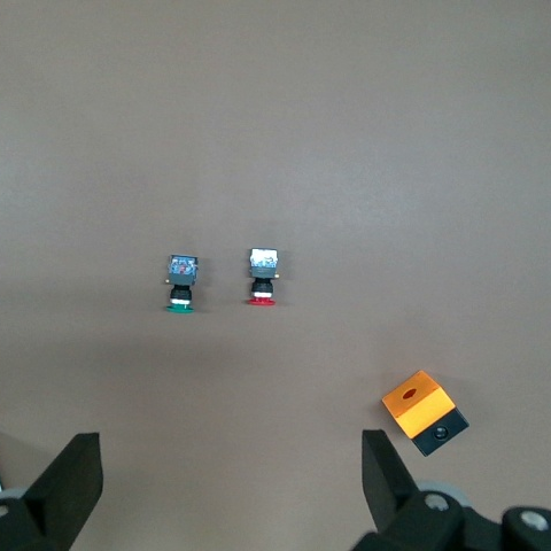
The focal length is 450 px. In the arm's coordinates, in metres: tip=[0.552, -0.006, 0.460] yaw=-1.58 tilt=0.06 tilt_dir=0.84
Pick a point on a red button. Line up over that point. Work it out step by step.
Red button: at (262, 279)
Spot straight below the gripper: (265, 297)
Gap right in the image ≈ -0.004 m
Gap up in the image ≈ 0.023 m
Image right, in the arm's axes = (cos(yaw), sin(yaw)) = (cos(-1.58), sin(-1.58)) = (-0.009, -1.000)
Image up, in the arm's axes = (-sin(yaw), cos(yaw)) = (1.000, -0.009)
Move = gap right * image right + gap up * image up = -0.004 * (-0.009, -1.000) + 0.023 * (1.000, -0.009) = (0.023, 0.004) m
Goal = tip + move = (0.552, -0.006) + (0.023, 0.004) = (0.575, -0.002) m
Distance to move = sqrt(0.023^2 + 0.004^2) = 0.023 m
Already lined up (within 0.02 m)? 0.023 >= 0.02, so no
